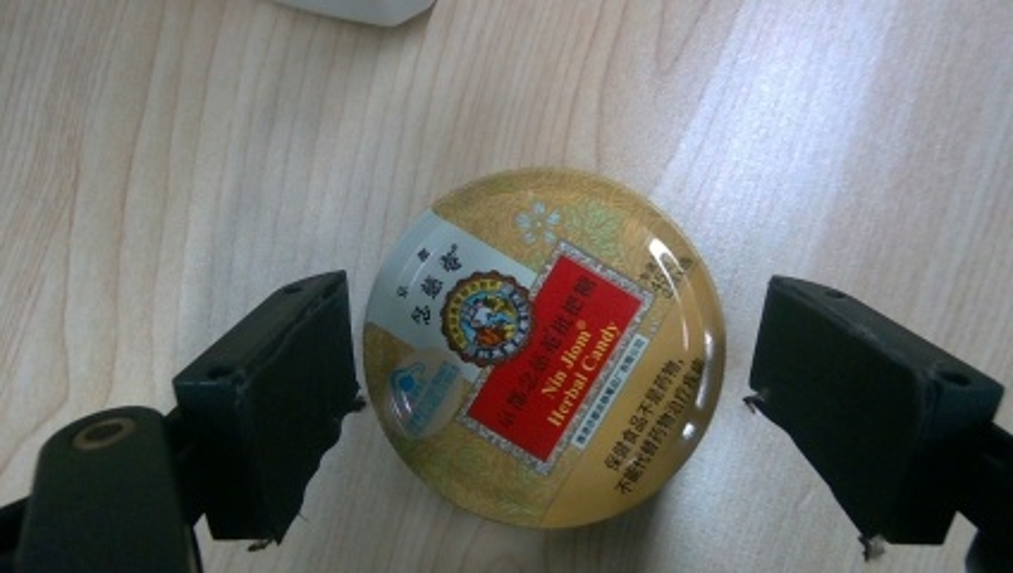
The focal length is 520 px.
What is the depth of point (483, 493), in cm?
10.0
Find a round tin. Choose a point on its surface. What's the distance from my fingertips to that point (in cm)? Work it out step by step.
Where the fingertips would meet: pixel (550, 321), depth: about 11.4 cm
Round tin: pixel (543, 335), depth: about 8.4 cm
Forward = object depth - fingertip depth = 8.4 - 11.4 = -3.0 cm
Right of the fingertips: about -0.4 cm
Down from the fingertips: about 0.0 cm
Total distance = sqrt(forward^2 + right^2 + down^2) = sqrt((-3.0)^2 + (-0.4)^2 + 0.0^2) = 3.0 cm
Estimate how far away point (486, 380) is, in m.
0.09
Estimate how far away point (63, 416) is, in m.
0.13
